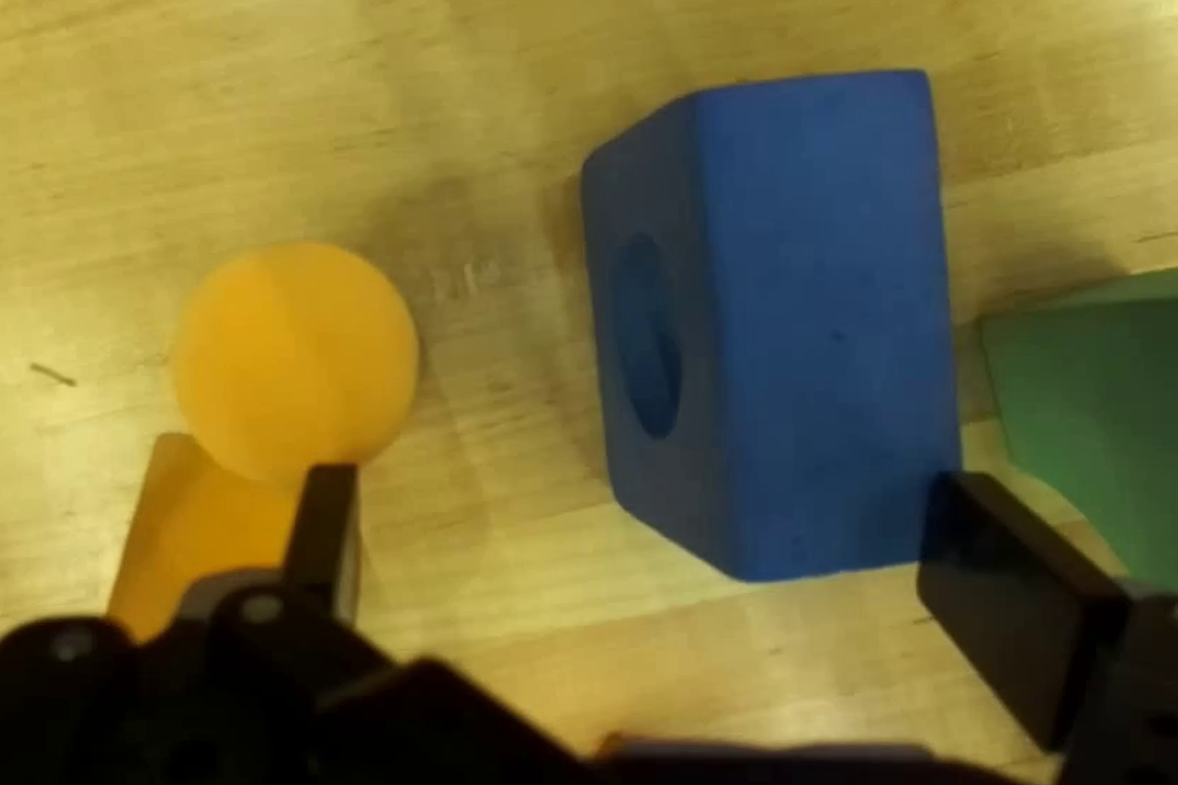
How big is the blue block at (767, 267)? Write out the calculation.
True span ≈ 7.4 cm
Edge pixels: (751, 85), (795, 577)
Span in pixels = sqrt((795 - 751)^2 + (577 - 85)^2) = 494 px
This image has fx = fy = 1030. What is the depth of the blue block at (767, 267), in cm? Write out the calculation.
Distance from the camera = focal length * true span / span in pixels = 1030 * 7.4 / 494 = 15.4 cm
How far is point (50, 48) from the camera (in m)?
0.232
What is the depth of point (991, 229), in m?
0.230
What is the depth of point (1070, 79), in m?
0.229
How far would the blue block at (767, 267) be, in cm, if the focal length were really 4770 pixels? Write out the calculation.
Distance from the camera = focal length * true span / span in pixels = 4770 * 7.4 / 494 = 71.5 cm
